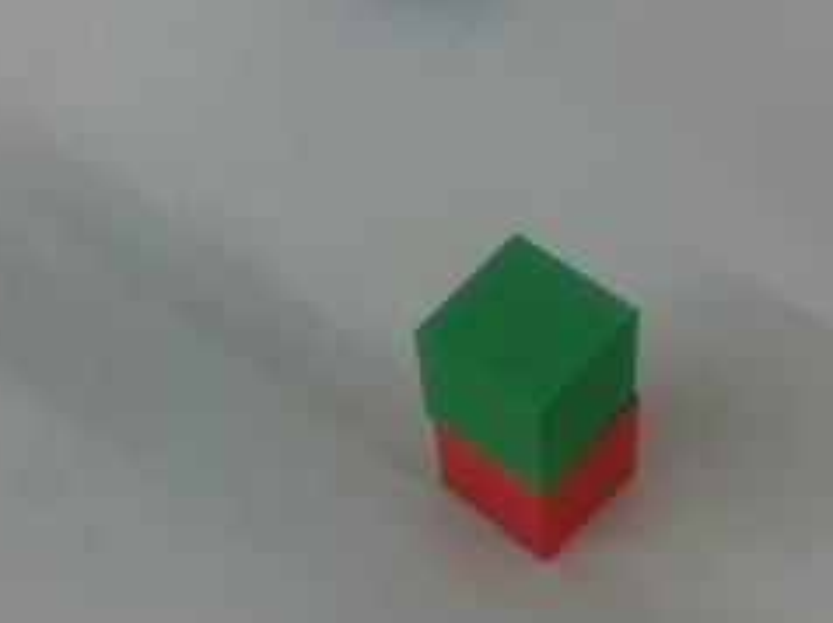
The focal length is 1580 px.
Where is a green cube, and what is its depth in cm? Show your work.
Pixel: (526, 341)
Endpoints: (466, 442), (584, 277)
Apparent size = √((584 - 466)² + (442 - 277)²) = 203 px
True size ≈ 6.5 cm
Distance from the camera = focal length · true size / apparent size = 1580 · 6.5 / 203 = 50.6 cm
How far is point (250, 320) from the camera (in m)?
0.61
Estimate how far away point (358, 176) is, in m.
0.65
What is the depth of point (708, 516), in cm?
54.5
